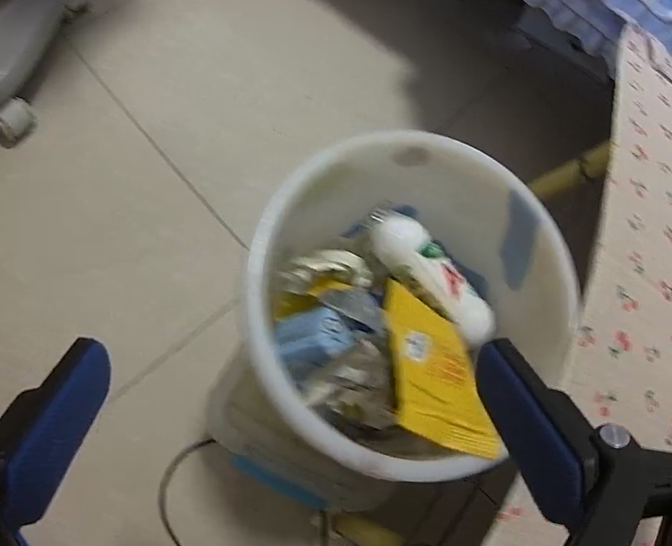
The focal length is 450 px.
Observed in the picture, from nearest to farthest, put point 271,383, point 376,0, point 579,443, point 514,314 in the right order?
point 579,443
point 271,383
point 514,314
point 376,0

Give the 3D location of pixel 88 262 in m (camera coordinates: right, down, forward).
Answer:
(-0.304, -0.007, 0.490)

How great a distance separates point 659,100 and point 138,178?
0.61 metres

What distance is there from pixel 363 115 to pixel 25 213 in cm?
50.7

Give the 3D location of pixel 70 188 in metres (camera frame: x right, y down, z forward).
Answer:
(-0.358, -0.108, 0.517)

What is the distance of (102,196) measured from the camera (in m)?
0.52

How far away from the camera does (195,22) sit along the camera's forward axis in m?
0.65

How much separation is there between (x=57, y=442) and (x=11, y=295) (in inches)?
20.39

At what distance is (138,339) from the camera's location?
0.47 metres

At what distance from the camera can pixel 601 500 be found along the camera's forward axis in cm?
5.8

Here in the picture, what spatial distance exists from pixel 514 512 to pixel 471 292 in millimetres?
152

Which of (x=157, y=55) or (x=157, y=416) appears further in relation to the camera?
(x=157, y=55)

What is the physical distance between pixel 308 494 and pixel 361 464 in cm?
19.0

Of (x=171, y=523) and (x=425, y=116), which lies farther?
(x=425, y=116)

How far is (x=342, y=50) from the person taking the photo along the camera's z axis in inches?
26.45

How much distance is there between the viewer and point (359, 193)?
0.27 metres

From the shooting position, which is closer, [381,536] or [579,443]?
[579,443]

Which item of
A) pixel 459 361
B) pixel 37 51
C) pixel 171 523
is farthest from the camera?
pixel 37 51

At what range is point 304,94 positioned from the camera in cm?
62.7

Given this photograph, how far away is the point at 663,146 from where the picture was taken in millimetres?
283

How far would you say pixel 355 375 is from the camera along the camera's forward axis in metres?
0.28

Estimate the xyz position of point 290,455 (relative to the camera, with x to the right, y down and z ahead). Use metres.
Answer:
(-0.035, 0.153, 0.348)

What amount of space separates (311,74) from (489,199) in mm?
483
